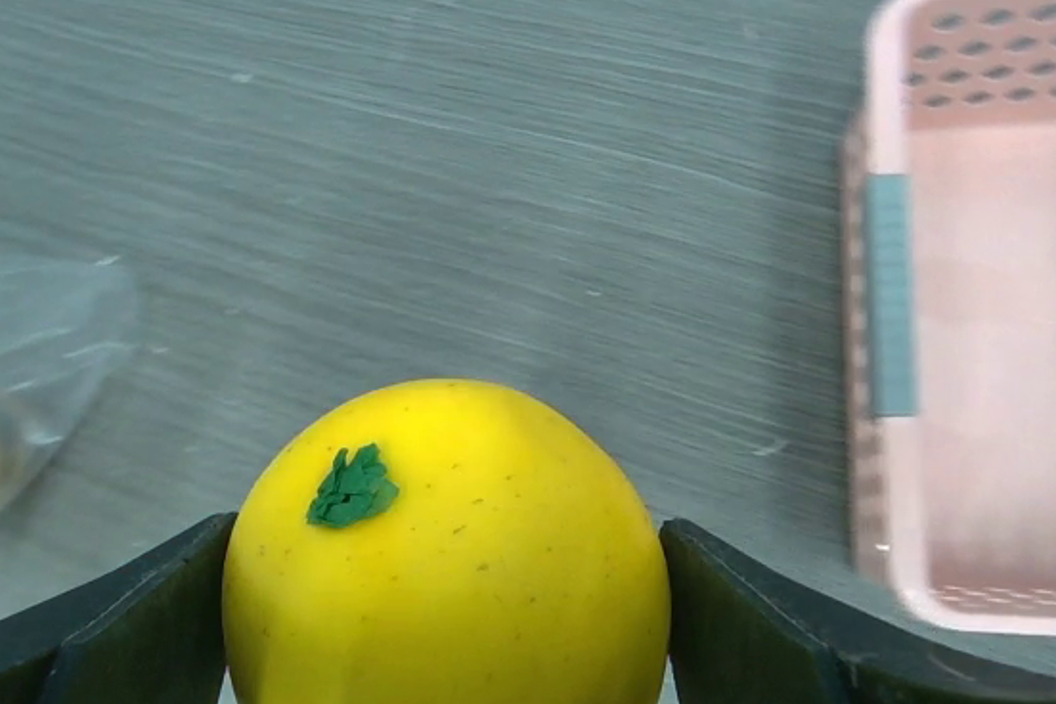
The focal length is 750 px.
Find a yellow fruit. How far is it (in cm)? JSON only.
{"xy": [444, 660], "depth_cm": 10.1}
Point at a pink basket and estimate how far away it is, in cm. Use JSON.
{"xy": [963, 140], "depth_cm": 31.2}
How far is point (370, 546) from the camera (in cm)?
10.6
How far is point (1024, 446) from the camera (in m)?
0.294
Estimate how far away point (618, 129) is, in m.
0.346
